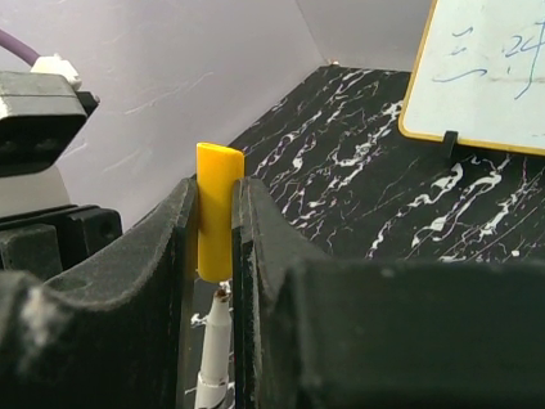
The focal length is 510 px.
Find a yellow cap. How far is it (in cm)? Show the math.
Pixel: (220, 165)
Endpoints: (220, 145), (220, 281)
Span in pixels = 281 − 145 = 136 px
True span ≈ 4.1 cm
Distance = focal length × true span / span in pixels = 510 × 4.1 / 136 = 15.4 cm
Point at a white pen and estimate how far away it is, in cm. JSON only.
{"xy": [211, 386], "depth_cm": 15.8}
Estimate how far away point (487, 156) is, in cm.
54.3
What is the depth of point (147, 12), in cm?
77.6
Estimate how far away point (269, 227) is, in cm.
10.1
